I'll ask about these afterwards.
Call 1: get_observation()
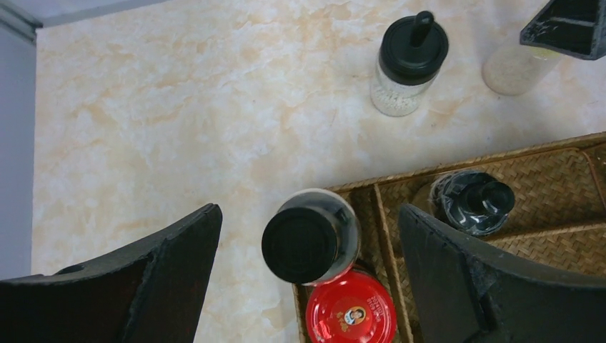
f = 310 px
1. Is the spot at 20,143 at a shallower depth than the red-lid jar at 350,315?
No
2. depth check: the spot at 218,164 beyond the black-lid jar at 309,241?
Yes
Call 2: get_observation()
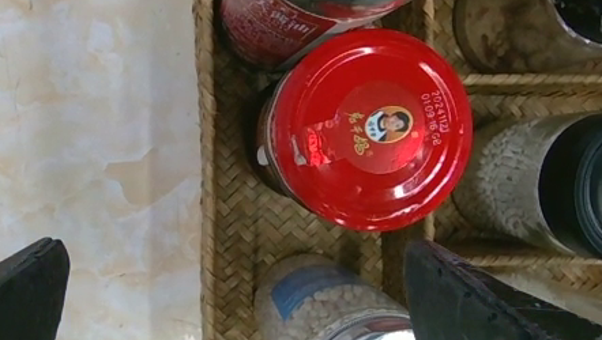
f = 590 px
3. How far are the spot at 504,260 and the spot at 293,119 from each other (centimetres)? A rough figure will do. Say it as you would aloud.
Fifteen centimetres
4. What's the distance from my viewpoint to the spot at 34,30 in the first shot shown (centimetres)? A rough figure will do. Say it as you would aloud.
Forty-nine centimetres
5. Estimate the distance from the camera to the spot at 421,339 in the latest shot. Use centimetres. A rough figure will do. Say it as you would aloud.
Fourteen centimetres
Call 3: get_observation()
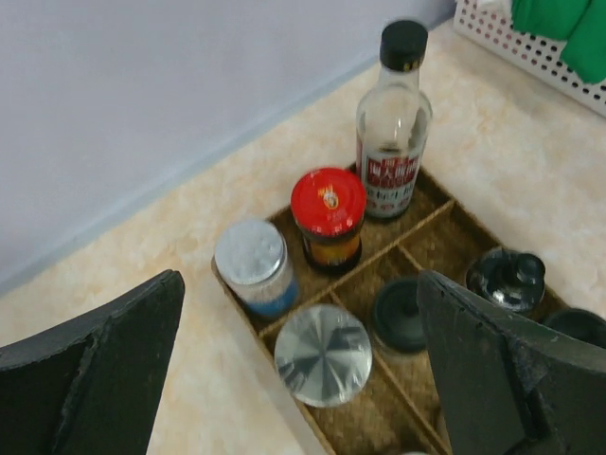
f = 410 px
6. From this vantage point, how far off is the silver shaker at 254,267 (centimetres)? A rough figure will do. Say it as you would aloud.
Thirty-three centimetres
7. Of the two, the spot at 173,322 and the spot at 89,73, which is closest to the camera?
The spot at 173,322
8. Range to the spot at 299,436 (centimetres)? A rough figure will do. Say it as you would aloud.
Forty-one centimetres
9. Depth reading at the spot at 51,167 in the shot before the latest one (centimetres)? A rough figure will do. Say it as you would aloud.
Thirty centimetres
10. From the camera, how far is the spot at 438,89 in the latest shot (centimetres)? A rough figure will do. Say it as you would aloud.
Fifty-seven centimetres
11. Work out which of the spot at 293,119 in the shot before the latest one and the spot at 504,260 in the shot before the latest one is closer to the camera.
The spot at 293,119 in the shot before the latest one
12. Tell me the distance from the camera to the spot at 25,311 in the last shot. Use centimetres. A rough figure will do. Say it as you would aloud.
Forty-nine centimetres
